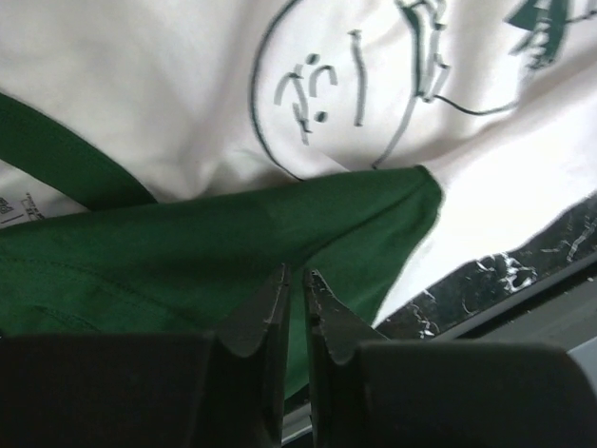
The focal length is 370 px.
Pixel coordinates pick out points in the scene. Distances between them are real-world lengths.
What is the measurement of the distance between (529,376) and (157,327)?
0.580 feet

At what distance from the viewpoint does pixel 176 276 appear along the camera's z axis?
172 millimetres

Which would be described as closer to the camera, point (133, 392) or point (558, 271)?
point (133, 392)

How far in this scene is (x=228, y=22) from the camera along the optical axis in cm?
13.6

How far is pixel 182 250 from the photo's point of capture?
0.546 ft

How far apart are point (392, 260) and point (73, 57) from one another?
0.541 feet

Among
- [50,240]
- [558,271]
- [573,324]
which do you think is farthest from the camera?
[573,324]

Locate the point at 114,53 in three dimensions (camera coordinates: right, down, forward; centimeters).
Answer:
(-6.6, -6.1, 13.3)

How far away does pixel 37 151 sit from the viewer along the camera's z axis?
0.142 meters

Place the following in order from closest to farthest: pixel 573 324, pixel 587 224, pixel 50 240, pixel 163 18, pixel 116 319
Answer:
1. pixel 163 18
2. pixel 50 240
3. pixel 116 319
4. pixel 587 224
5. pixel 573 324

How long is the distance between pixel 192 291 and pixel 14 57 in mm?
111

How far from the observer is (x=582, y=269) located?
318mm

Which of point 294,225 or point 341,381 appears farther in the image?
point 294,225

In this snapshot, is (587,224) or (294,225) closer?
(294,225)

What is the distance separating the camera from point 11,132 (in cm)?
13.6

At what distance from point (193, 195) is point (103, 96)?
0.052m

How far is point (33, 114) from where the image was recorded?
0.136m

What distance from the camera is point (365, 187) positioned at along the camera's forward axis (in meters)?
0.168

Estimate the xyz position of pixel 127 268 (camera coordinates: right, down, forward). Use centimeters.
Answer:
(-7.8, 2.0, 16.8)

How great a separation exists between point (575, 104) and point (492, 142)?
1.96 inches

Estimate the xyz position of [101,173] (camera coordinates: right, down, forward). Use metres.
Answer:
(-0.082, -0.021, 0.153)

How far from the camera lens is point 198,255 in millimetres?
169

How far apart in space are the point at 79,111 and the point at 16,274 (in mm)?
75
